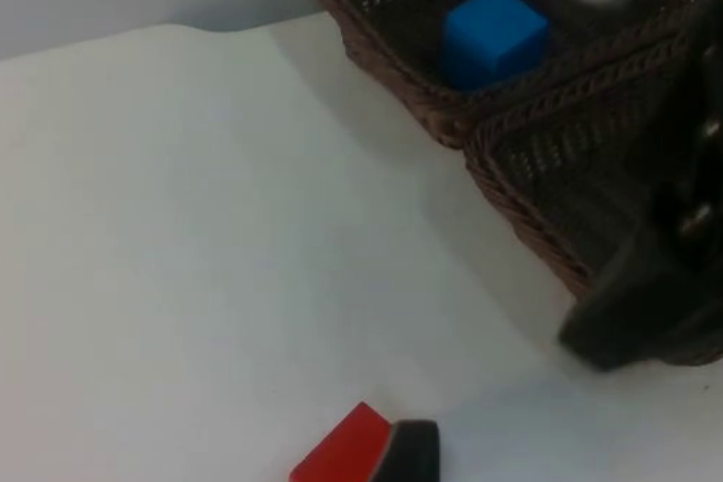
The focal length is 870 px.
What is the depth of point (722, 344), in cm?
24.9
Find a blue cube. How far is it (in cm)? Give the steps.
Pixel: (496, 37)
Endpoints: (443, 53), (540, 17)
Span in the image = √((540 - 443)² + (53 - 17)²) = 103 px
Actual span ≈ 6.9 cm
Distance from the camera = focal length · actual span / span in the image = 870 · 6.9 / 103 = 58.3 cm
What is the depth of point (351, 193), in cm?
57.0
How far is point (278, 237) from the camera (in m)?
0.54
